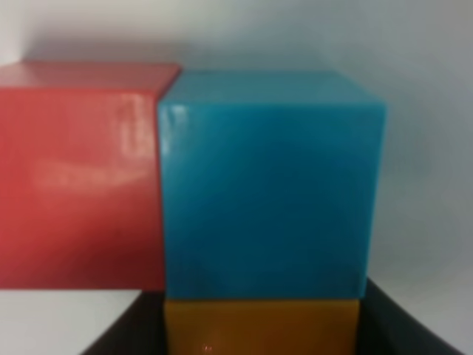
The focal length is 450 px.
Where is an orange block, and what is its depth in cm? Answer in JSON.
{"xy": [259, 326], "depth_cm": 9.6}
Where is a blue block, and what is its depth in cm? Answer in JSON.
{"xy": [270, 185], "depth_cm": 8.5}
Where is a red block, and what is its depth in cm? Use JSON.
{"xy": [77, 177], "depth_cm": 8.4}
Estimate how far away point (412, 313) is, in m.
0.106
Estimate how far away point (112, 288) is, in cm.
9.2
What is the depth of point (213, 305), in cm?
9.5
